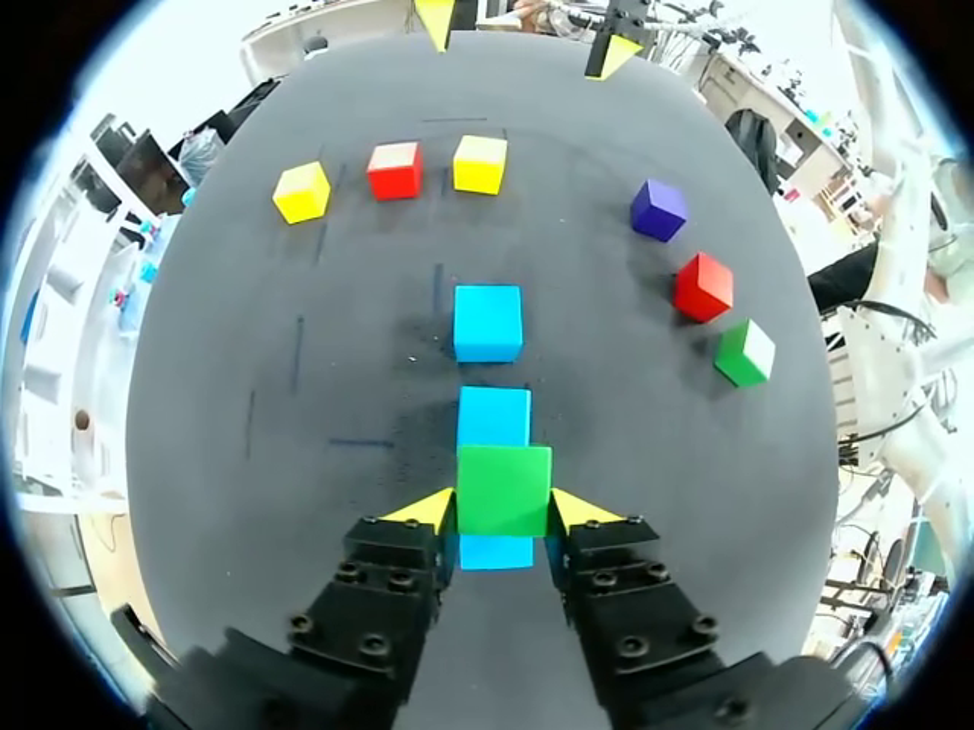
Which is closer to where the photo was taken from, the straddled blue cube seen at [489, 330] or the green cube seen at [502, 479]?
the green cube
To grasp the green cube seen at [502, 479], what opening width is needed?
approx. 28 millimetres
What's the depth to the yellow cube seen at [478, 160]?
approx. 168 millimetres
